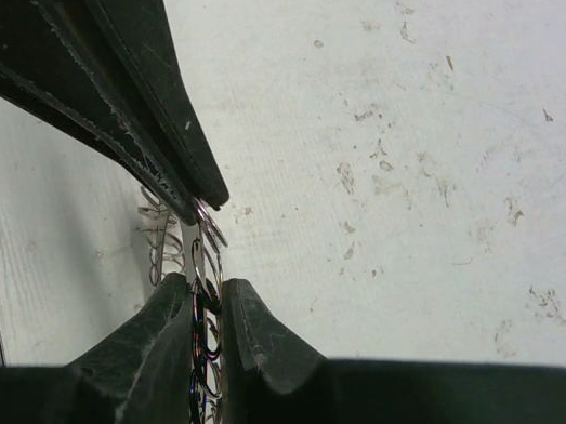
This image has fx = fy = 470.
**From this vantage point, how far off is pixel 79,48?
(A) 6.4 cm
(B) 9.0 cm**
(B)

**Is pixel 485,117 more distant from the camera than 20 cm?
(A) Yes
(B) No**
(A)

**Need the farther of pixel 7,13 and pixel 161,214 from the camera.
(A) pixel 161,214
(B) pixel 7,13**
(A)

**What is the depth value of pixel 220,9?
(A) 32.5 cm
(B) 18.0 cm
(C) 9.9 cm
(D) 5.5 cm**
(A)

**Quick check: how far is pixel 145,157 from pixel 220,9?
(A) 13.3 cm
(B) 3.8 cm
(C) 7.1 cm
(D) 25.0 cm**
(D)

